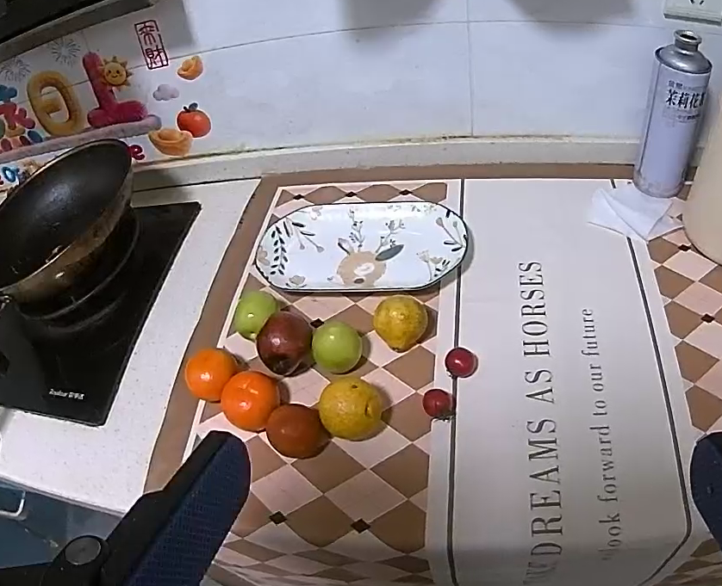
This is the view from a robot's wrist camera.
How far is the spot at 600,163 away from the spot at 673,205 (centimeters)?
13.7 cm
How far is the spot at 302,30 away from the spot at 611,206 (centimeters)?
50.0 cm
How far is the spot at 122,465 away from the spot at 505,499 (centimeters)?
42.9 cm
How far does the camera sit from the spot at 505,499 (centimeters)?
45.9 cm
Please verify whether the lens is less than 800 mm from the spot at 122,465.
yes
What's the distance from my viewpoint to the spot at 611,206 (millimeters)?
673 mm
